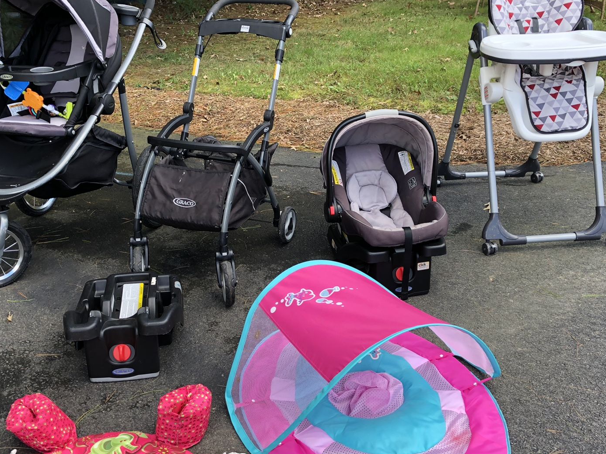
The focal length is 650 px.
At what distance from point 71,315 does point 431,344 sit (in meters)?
1.57

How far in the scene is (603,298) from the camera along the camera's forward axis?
3.44 metres

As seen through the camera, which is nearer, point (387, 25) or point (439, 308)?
point (439, 308)

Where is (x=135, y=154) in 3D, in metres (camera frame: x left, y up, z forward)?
(1.06, 0.46, 4.08)

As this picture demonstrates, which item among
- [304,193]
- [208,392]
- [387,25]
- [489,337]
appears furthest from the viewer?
[387,25]

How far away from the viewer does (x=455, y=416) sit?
101 inches

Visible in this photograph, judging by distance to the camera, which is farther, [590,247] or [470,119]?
[470,119]

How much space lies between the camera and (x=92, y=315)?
2.69 m

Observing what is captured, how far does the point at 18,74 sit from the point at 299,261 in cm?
183

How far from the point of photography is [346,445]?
7.99ft

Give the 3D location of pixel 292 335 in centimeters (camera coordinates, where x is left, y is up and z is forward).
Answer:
(4, -42, 250)

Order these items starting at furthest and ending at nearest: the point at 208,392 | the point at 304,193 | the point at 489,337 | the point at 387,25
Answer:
the point at 387,25 → the point at 304,193 → the point at 489,337 → the point at 208,392

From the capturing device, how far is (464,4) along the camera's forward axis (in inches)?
440

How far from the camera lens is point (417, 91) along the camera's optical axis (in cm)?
688

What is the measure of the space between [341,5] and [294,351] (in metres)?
9.95

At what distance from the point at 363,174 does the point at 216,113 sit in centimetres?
268

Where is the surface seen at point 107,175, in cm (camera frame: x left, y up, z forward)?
(112, 29, 368)

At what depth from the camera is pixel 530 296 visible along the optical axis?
346 cm

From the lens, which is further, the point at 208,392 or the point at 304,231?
the point at 304,231

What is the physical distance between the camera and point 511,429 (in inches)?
99.8

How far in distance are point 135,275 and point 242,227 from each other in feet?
4.37

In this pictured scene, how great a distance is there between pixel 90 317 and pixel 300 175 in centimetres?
265

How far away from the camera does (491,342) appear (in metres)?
3.08
